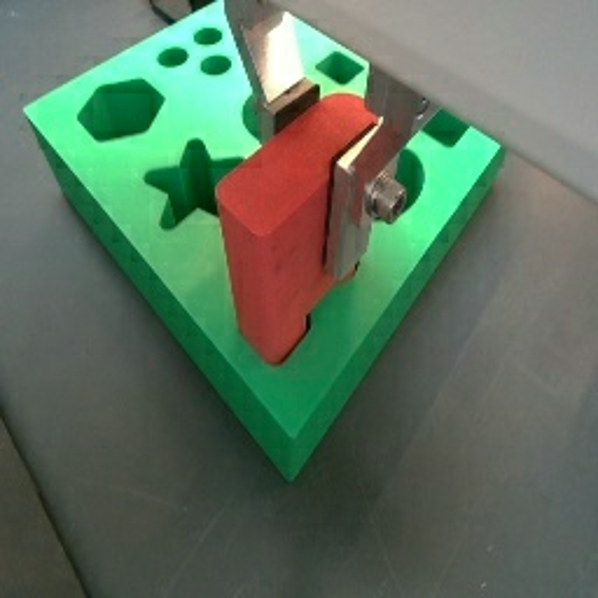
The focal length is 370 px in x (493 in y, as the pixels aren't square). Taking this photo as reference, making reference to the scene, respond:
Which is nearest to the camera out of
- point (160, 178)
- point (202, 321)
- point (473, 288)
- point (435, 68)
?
point (435, 68)

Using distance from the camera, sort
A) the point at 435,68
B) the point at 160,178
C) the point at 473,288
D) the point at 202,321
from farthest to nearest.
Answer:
1. the point at 473,288
2. the point at 160,178
3. the point at 202,321
4. the point at 435,68

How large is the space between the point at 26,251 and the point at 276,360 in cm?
19.4

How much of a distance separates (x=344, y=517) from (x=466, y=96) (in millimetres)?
152

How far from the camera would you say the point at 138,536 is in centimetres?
16.8

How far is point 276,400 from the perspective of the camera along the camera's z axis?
0.15 m

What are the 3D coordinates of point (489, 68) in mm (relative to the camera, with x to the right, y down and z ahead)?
(33, -29, 61)

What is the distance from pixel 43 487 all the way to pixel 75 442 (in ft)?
0.06

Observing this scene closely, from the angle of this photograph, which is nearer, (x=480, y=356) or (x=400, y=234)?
(x=400, y=234)

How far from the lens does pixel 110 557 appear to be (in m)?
0.16

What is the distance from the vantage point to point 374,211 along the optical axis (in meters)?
0.11

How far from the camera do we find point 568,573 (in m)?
0.17

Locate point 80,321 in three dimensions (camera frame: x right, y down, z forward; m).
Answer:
(-0.126, 0.009, 0.217)

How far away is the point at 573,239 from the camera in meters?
0.26

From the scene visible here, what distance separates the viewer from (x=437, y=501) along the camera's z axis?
0.586 ft

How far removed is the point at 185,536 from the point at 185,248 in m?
0.10

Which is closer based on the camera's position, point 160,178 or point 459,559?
point 459,559

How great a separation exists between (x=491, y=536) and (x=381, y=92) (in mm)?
162

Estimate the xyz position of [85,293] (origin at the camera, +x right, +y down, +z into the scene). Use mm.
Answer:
(-129, -4, 226)

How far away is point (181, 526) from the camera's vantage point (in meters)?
0.17

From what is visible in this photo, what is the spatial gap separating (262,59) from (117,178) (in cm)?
11.9

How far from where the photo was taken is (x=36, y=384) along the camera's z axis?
19.9 centimetres

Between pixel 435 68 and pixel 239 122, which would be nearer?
pixel 435 68
